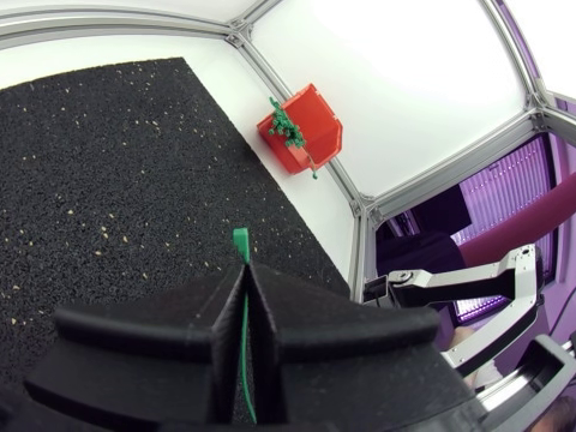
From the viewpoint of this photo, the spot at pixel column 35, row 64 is 174mm away.
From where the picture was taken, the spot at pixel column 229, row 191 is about 373mm away.
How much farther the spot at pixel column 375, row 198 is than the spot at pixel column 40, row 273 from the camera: 728mm.
